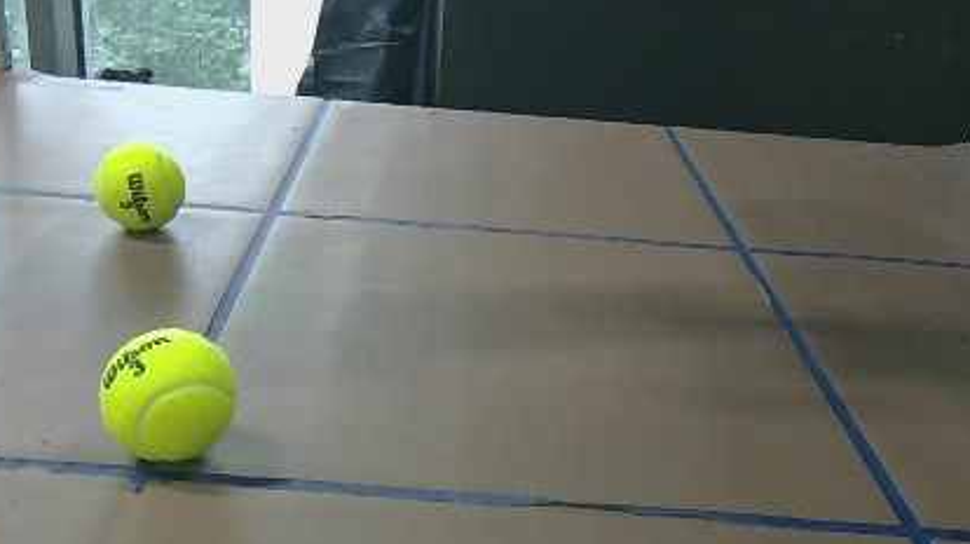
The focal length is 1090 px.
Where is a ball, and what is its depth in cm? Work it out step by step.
Location: (169, 383)
Edge pixels: (99, 395), (233, 395)
Apparent size = 233 - 99 = 134 px
True size ≈ 6.5 cm
Distance = focal length × true size / apparent size = 1090 × 6.5 / 134 = 52.9 cm
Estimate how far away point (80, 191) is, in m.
0.930
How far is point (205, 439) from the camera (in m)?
0.552
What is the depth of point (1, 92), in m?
1.189
